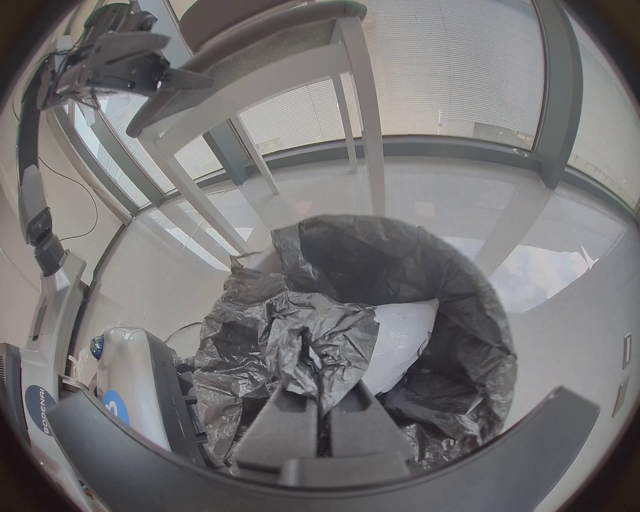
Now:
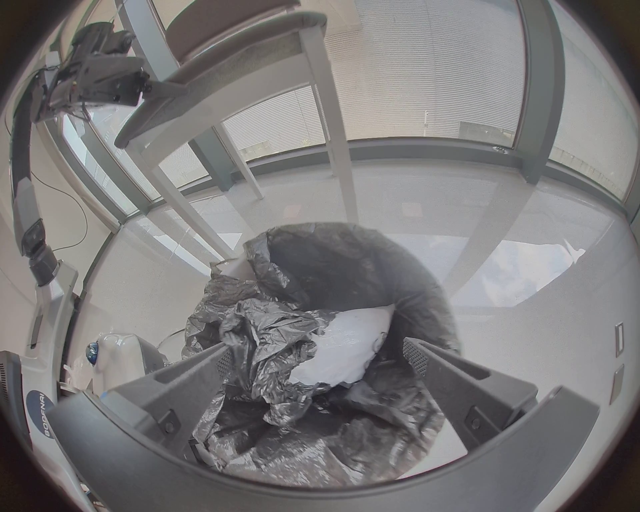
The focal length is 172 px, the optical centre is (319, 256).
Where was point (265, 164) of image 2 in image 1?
[281, 159]
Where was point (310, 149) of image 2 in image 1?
[327, 144]
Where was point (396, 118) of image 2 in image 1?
[416, 115]
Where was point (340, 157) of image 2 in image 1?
[373, 151]
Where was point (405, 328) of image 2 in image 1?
[446, 332]
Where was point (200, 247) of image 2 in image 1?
[212, 241]
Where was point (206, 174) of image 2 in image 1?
[220, 167]
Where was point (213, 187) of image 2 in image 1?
[227, 181]
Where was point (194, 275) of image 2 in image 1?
[206, 269]
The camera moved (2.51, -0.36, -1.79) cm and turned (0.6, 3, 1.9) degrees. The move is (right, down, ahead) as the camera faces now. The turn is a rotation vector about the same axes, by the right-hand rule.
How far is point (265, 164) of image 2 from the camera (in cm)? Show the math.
Same point in image 1: (281, 159)
Lens distortion: too large to triangulate
Estimated depth ≈ 78.0 cm
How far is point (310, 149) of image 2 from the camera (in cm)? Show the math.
Same point in image 1: (327, 144)
Lens distortion: too large to triangulate
Estimated depth ≈ 70.8 cm
